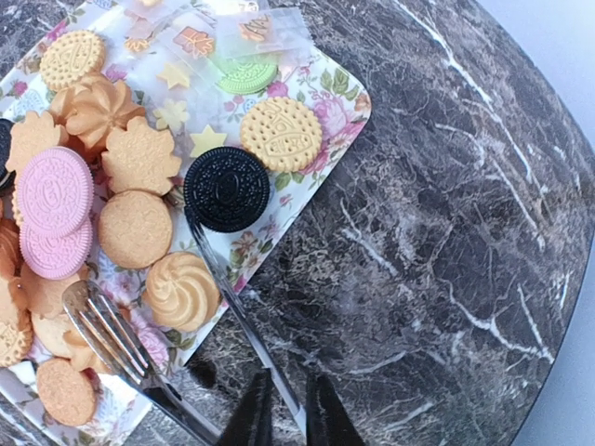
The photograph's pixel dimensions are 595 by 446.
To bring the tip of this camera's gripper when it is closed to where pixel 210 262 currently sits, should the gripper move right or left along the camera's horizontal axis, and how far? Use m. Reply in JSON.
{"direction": "left", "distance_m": 0.040}

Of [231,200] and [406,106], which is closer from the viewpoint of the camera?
[231,200]

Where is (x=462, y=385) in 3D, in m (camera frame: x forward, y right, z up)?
(0.200, 0.135, -0.126)

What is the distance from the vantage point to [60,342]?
0.455 ft

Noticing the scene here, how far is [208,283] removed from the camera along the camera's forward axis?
152mm

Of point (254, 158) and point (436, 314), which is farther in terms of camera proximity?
point (436, 314)

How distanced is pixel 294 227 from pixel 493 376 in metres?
0.212

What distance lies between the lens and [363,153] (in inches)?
8.01

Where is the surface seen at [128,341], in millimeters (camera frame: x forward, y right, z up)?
(136, -79, -58)

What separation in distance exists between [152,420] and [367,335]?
5.61 inches

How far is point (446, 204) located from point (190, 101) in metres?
0.188

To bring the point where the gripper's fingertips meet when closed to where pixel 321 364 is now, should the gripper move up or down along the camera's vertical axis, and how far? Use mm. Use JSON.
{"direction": "down", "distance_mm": 34}

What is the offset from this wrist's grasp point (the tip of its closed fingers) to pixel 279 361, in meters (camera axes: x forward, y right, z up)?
(0.081, -0.006, -0.029)

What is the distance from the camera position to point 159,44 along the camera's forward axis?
17.3cm

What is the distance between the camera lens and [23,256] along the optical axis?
12.4 cm

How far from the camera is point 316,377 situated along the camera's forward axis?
0.178 metres

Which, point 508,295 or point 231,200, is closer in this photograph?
point 231,200

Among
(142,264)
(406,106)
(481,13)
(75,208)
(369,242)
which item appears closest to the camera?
(75,208)

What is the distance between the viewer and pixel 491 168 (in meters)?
0.231

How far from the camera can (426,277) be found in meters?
0.203

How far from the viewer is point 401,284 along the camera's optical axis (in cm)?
19.8

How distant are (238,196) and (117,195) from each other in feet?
0.212

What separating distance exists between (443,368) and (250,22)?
0.273 meters

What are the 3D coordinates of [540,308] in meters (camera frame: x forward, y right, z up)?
(0.230, 0.239, -0.080)

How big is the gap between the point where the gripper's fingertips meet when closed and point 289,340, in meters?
0.085

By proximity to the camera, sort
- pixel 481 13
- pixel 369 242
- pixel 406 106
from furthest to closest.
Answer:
pixel 481 13, pixel 406 106, pixel 369 242

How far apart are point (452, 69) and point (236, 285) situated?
0.835ft
